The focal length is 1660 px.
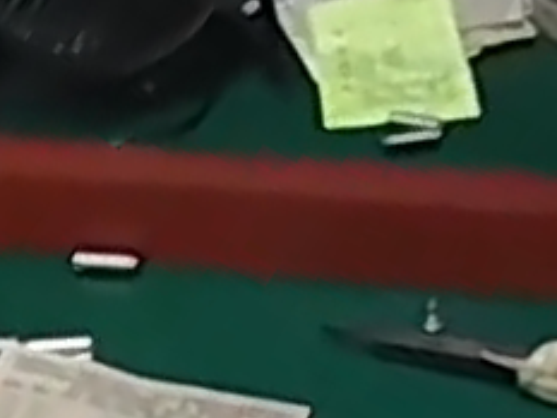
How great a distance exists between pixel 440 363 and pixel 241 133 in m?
0.205

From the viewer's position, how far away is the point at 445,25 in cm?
73.5

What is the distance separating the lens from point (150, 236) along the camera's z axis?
2.027 feet

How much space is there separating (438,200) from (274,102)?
0.530ft

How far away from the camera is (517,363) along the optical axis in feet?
1.788

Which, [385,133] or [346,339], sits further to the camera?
[385,133]

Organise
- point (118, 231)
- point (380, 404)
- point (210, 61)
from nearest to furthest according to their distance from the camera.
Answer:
point (380, 404), point (118, 231), point (210, 61)

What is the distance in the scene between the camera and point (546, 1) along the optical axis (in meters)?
0.742

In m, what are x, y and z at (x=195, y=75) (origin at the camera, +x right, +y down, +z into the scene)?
(-0.037, -0.059, 0.737)

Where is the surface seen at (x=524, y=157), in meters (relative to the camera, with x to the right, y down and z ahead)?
(0.103, -0.022, 0.696)

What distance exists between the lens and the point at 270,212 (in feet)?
1.978

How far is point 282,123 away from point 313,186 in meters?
0.136

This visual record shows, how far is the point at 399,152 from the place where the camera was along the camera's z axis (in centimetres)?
68.5

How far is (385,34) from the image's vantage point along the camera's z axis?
73.6cm

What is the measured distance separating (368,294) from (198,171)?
7.6cm

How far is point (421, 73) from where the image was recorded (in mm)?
721

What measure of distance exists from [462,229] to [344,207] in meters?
0.043

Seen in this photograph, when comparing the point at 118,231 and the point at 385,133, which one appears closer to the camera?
the point at 118,231

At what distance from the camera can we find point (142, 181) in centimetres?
60.9

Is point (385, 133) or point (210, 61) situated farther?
point (210, 61)

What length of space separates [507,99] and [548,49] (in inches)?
1.63

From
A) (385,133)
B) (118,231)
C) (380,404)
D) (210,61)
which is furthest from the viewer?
(210,61)

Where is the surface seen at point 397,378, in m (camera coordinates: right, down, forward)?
(0.040, 0.057, 0.559)
